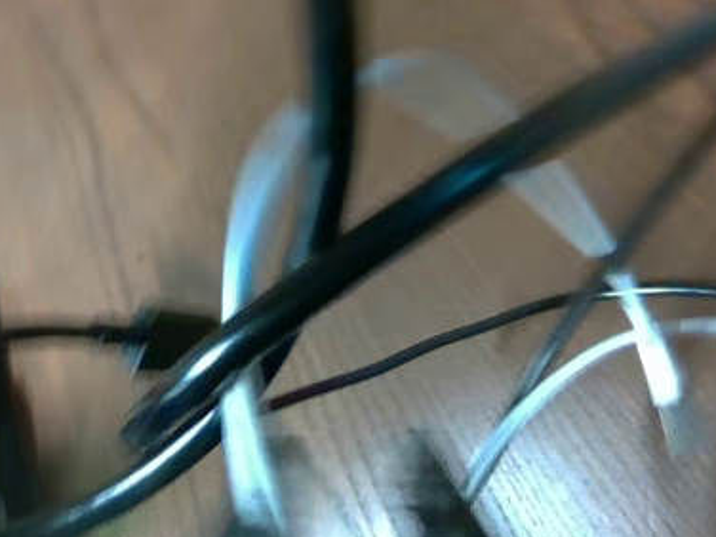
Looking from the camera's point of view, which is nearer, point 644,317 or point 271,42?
point 644,317

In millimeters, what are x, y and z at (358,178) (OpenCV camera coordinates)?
(0, -41, 284)

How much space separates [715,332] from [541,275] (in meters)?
0.058

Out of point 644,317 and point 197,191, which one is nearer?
point 644,317

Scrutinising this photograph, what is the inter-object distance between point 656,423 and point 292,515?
6.00 inches

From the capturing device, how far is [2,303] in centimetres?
44.8

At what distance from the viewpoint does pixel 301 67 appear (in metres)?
0.320

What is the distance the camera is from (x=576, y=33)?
240 millimetres

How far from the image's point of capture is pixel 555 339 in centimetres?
22.0

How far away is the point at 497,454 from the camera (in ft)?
0.729

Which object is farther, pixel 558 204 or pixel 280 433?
pixel 280 433

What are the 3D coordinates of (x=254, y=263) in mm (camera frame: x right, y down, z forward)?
(-52, -2, 309)

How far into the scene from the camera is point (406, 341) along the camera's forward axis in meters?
0.252

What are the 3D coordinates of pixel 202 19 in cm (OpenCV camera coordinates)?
(-9.6, -15.3, 37.9)

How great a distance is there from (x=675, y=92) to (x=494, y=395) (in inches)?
4.82

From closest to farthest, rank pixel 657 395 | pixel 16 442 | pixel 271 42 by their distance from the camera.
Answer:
pixel 657 395 < pixel 271 42 < pixel 16 442

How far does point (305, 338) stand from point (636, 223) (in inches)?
5.72

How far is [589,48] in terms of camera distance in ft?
0.771

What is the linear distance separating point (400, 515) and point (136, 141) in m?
0.284

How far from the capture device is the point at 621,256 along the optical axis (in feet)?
0.699

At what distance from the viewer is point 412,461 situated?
0.240 meters

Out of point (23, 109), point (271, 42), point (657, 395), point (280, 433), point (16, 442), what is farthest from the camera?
point (23, 109)

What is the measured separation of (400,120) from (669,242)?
0.124 meters
